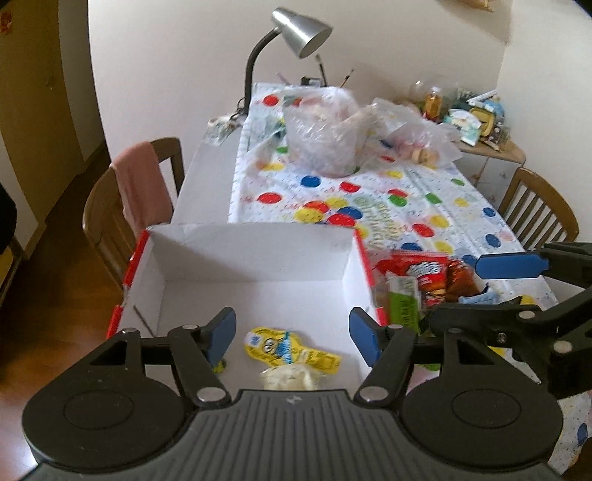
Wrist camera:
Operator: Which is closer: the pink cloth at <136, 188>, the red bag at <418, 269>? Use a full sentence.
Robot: Between the pink cloth at <136, 188> and the red bag at <418, 269>, the lens is nearest to the red bag.
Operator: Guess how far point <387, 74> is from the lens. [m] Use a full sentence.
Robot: The estimated depth of point <387, 74> from the camera is 0.895 m.
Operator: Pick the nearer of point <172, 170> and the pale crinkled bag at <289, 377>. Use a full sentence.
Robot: In the depth comparison of point <172, 170> and the pale crinkled bag at <289, 377>, the closer one is the pale crinkled bag at <289, 377>.
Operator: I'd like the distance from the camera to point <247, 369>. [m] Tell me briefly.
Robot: Point <247, 369> appears at a camera distance of 0.302 m.
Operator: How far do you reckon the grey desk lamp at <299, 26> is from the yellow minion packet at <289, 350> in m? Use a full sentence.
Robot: The direct distance between the grey desk lamp at <299, 26> and the yellow minion packet at <289, 350> works out to 0.741 m.
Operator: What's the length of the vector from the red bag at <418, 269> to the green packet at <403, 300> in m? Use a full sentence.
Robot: A string stretched from the red bag at <418, 269> to the green packet at <403, 300> would measure 0.066 m.
